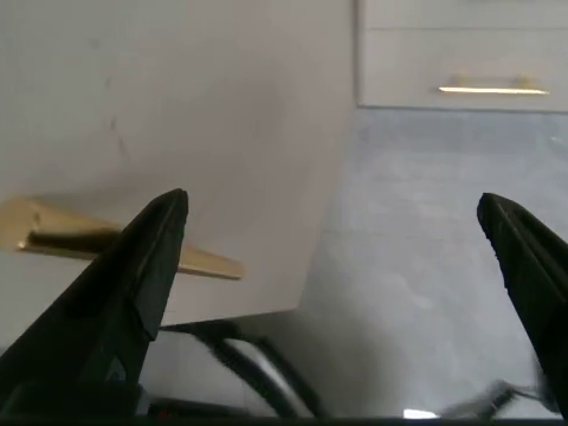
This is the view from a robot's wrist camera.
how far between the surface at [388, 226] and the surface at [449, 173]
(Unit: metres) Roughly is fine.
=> 0.17
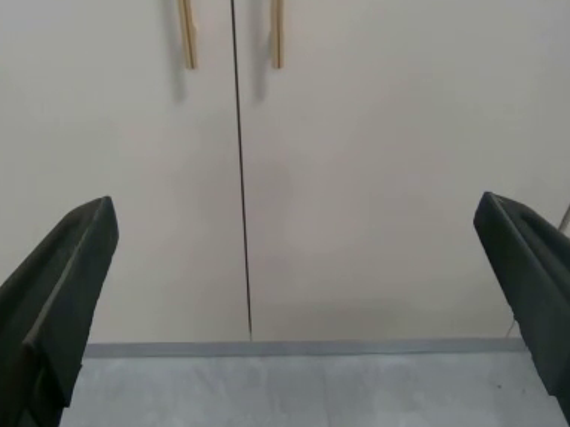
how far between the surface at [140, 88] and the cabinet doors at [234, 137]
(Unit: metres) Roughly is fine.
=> 0.11
